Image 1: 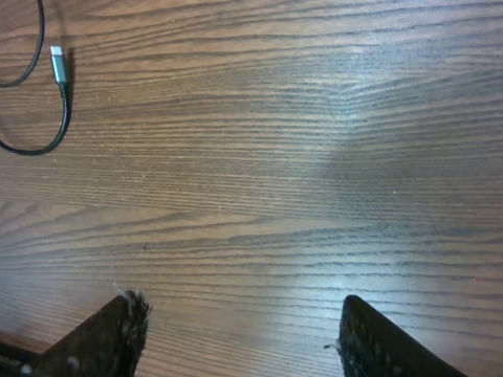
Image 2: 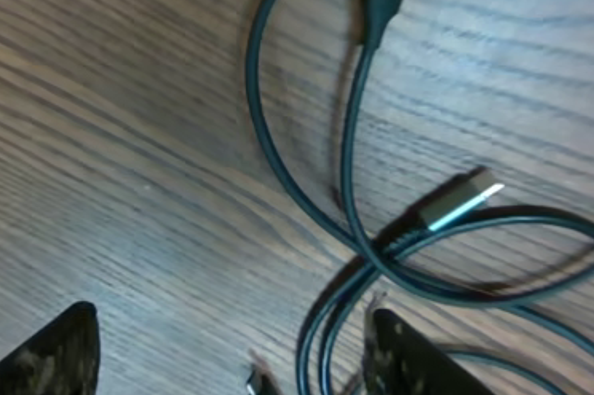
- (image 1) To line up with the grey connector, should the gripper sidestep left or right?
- Left
